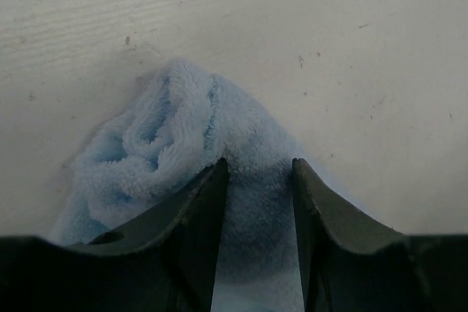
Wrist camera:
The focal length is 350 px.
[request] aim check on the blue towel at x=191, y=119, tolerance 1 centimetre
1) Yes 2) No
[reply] 2)
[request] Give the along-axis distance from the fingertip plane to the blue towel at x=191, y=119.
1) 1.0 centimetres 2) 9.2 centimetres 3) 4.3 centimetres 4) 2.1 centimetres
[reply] 1)
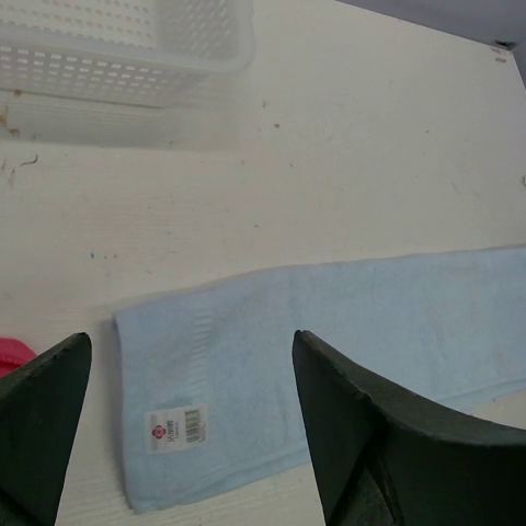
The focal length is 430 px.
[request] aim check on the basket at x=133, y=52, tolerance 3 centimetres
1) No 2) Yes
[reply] 1)
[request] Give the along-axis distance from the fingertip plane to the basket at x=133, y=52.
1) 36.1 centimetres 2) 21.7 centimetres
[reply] 2)
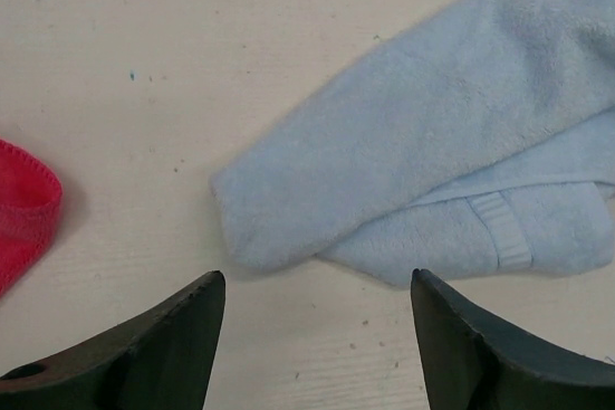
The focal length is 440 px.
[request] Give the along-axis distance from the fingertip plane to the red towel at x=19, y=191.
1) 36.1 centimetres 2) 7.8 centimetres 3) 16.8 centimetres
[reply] 2)
